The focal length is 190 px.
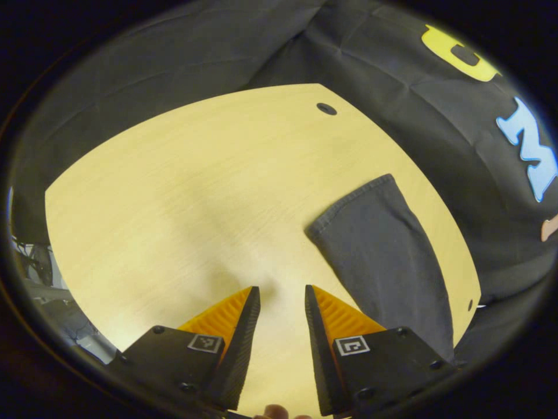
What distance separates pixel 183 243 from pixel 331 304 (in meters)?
0.167

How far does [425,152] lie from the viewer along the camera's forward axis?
50.0 centimetres

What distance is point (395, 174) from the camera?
369 millimetres

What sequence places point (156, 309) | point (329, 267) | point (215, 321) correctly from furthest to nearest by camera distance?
point (329, 267) → point (156, 309) → point (215, 321)

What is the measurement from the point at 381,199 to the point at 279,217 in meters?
0.187

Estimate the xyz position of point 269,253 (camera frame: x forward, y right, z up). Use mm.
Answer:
(212, -11, -58)

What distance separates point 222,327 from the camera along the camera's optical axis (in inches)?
3.11

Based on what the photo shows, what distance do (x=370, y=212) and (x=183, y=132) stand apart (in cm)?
34.0

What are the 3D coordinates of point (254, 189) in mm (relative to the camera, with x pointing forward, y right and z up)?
(245, -33, 30)

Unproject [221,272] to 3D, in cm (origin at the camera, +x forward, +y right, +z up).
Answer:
(18.6, -6.3, -7.7)

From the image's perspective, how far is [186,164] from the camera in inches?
9.14

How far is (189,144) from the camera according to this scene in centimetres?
24.7

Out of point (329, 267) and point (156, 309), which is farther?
point (329, 267)

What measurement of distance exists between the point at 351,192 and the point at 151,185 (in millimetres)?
297

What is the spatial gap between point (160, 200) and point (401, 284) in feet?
1.251

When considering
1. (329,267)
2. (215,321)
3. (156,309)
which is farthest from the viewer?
(329,267)

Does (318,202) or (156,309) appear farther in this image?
(318,202)

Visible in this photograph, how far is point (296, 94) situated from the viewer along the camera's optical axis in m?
0.411

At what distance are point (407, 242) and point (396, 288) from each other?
96mm

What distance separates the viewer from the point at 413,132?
0.498 meters

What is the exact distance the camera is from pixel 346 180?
305mm

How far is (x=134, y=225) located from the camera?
176mm

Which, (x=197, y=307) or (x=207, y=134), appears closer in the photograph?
(x=197, y=307)
